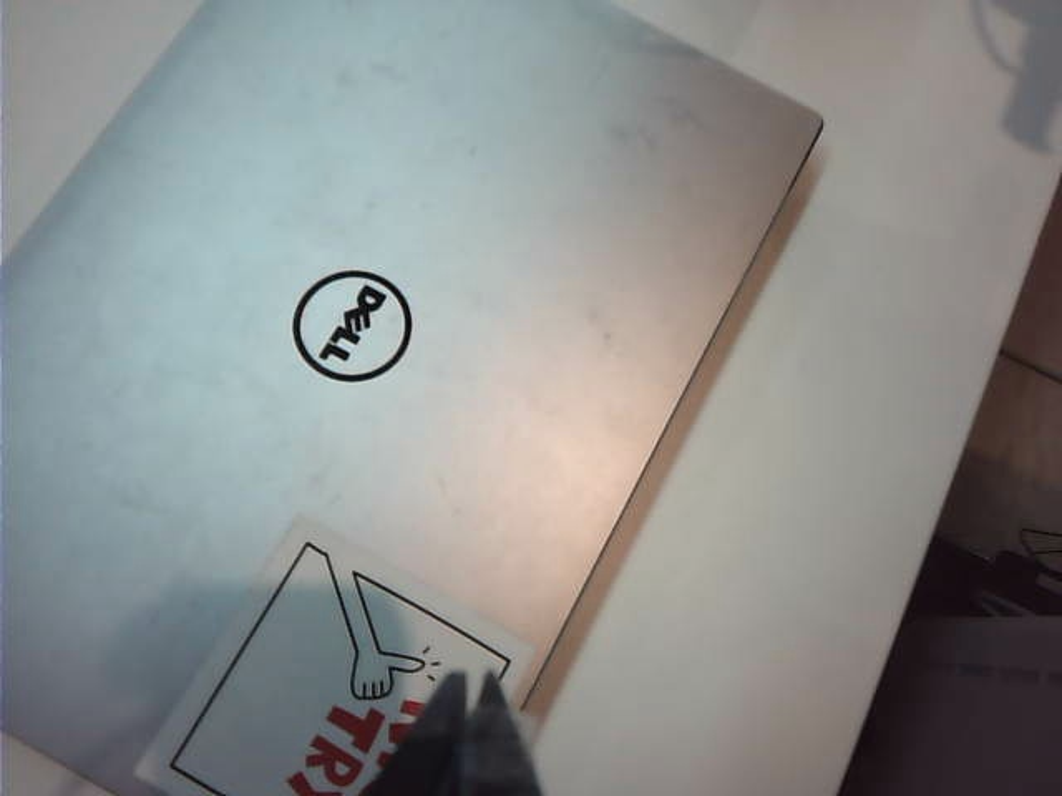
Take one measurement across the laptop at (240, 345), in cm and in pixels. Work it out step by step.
Actual size ≈ 22.4 cm
Endpoints: (24, 238), (611, 529)
Apparent size = √((611 − 24)² + (529 − 238)²) = 655 px
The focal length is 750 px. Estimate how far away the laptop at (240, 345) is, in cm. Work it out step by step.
Depth = focal length × actual size / apparent size = 750 × 22.4 / 655 = 25.6 cm
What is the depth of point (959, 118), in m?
0.320
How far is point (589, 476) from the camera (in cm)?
25.9
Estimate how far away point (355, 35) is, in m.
0.283
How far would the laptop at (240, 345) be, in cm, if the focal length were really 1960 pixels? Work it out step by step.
Depth = focal length × actual size / apparent size = 1960 × 22.4 / 655 = 67.0 cm
